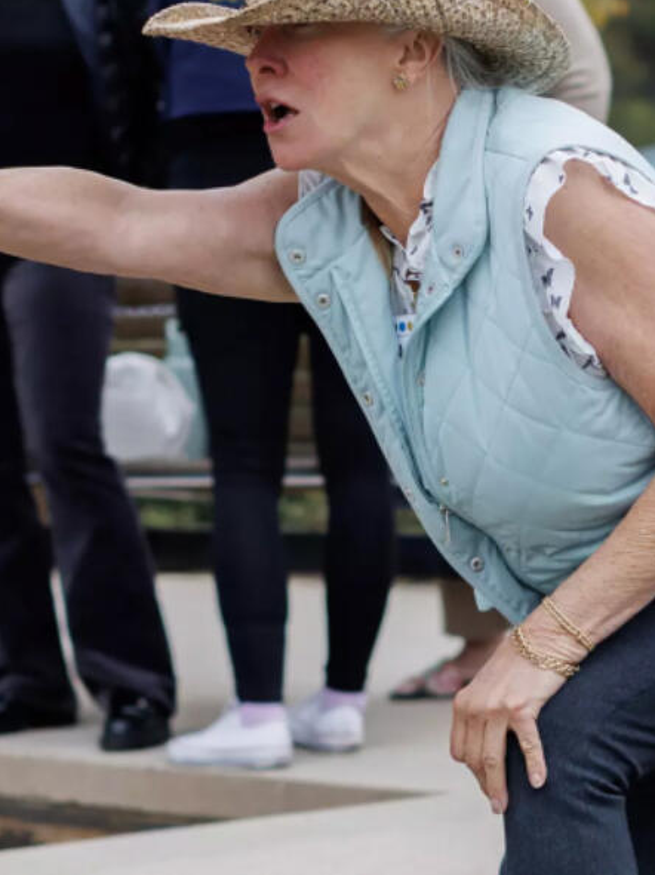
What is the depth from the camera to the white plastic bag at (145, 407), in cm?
1064.1
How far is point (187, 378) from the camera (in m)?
11.421
